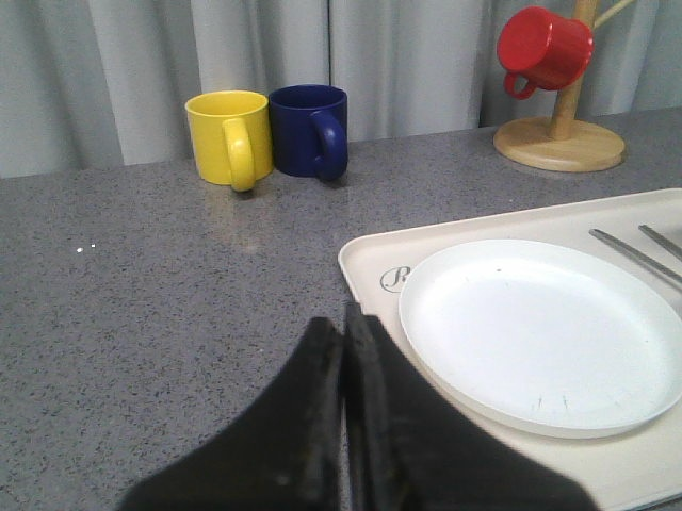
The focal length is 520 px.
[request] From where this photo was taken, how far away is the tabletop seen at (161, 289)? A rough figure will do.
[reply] Approx. 42 centimetres.
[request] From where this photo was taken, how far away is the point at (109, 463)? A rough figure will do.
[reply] Approx. 29 centimetres.
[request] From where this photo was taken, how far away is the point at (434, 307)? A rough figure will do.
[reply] Approx. 39 centimetres.
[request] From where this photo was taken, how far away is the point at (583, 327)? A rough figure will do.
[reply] Approx. 37 centimetres.
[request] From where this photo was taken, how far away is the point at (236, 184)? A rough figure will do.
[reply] Approx. 53 centimetres.
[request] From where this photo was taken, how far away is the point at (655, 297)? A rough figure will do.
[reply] Approx. 37 centimetres.
